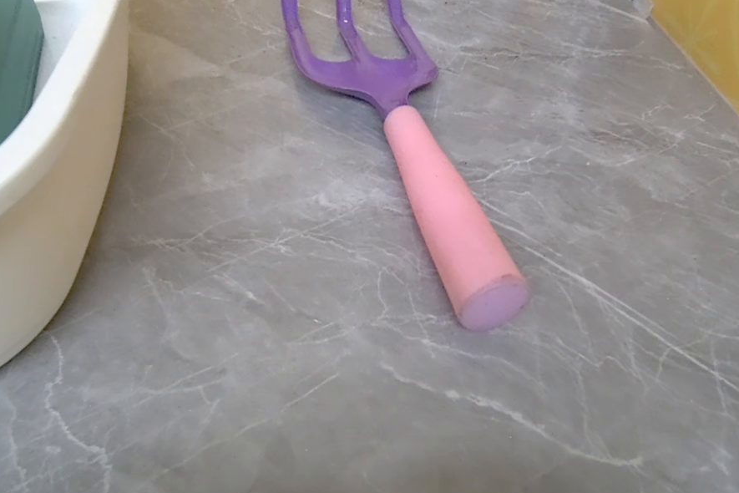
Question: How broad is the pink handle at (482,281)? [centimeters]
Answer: 2.3 cm

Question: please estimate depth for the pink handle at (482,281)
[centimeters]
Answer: 19.1 cm

